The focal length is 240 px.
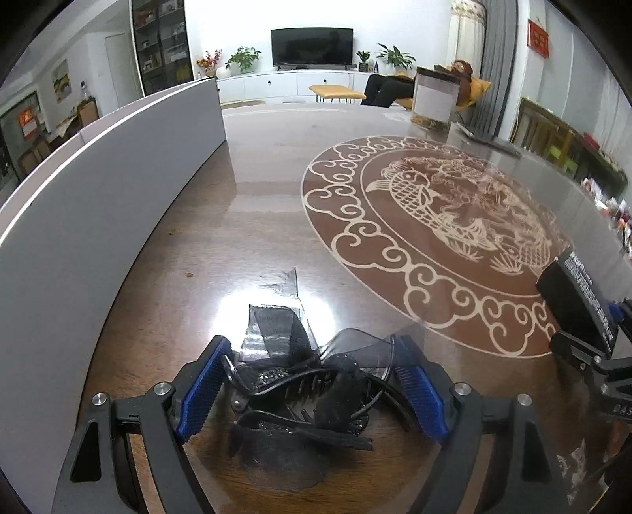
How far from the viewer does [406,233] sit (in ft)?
0.58

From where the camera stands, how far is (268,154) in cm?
26.4

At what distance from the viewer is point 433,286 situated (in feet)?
0.48

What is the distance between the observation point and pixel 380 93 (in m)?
1.39

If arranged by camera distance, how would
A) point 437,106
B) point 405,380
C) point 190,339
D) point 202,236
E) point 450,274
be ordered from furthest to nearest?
point 437,106 > point 202,236 > point 450,274 > point 190,339 > point 405,380

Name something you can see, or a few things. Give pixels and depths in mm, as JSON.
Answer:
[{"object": "black hair clip", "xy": [300, 399], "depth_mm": 100}, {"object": "table", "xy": [245, 206], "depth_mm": 200}]

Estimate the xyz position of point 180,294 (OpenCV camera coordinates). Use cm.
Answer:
(-8.6, 1.4, 14.6)

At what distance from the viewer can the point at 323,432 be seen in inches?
3.08

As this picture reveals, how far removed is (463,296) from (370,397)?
9.7cm

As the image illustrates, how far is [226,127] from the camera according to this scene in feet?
1.16

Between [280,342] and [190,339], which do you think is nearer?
[280,342]

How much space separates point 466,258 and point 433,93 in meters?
0.35

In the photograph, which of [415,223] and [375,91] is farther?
[375,91]

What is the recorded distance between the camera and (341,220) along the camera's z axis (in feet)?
0.61

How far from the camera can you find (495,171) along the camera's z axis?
270 millimetres

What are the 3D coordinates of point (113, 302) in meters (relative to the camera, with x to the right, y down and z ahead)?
(-0.150, 0.022, 0.141)

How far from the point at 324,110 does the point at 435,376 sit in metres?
0.47

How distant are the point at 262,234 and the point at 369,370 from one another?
0.12 m
